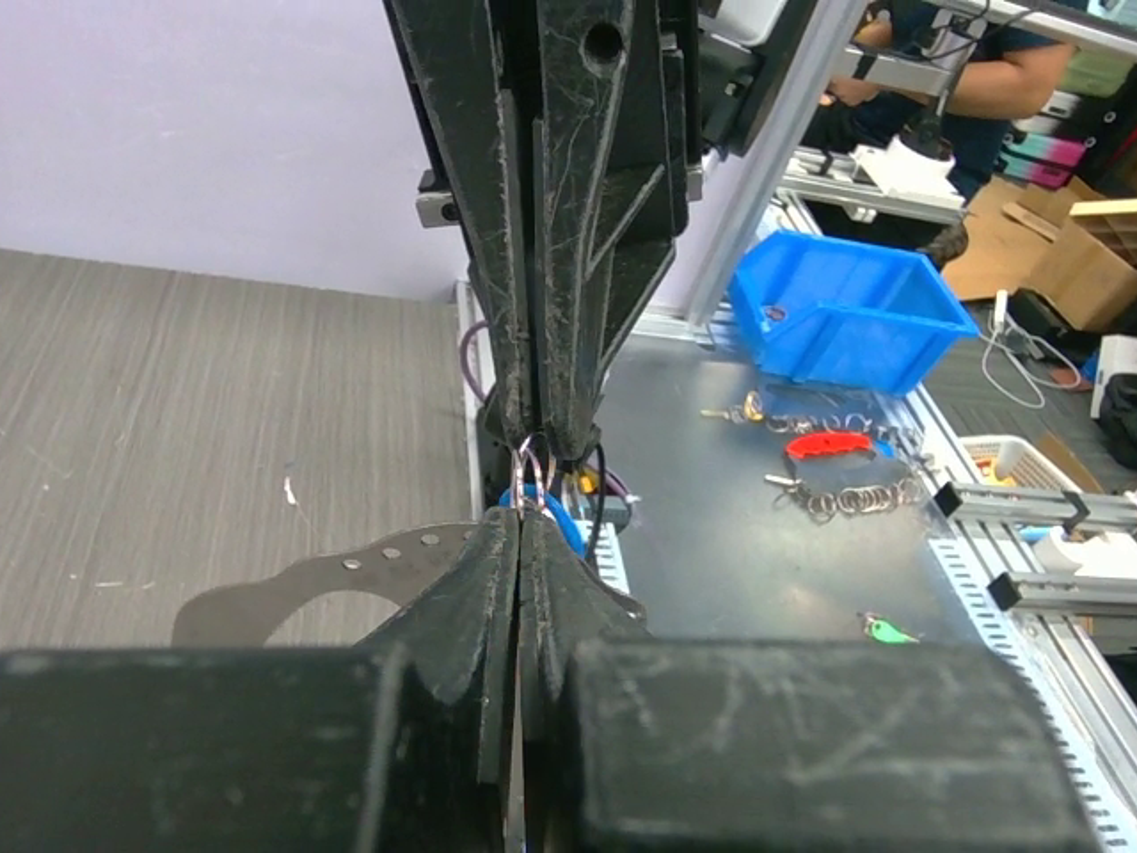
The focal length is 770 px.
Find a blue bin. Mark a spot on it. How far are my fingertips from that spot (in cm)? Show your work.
Where the fingertips would meet: at (514, 523), depth ≈ 14.9 cm
Blue bin: at (850, 311), depth ≈ 82.8 cm
Ahead = object depth − fingertip depth = 82.8 − 14.9 = 67.9 cm
Right of the fingertips ≈ 35.2 cm
Down from the fingertips ≈ -14.7 cm
Distance = √(ahead² + right² + down²) = √(67.9² + 35.2² + (-14.7)²) = 77.9 cm
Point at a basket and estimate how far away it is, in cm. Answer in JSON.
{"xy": [1022, 462], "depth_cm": 170.7}
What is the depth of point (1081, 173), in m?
4.119
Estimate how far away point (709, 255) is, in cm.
88.9
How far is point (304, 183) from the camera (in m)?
0.773
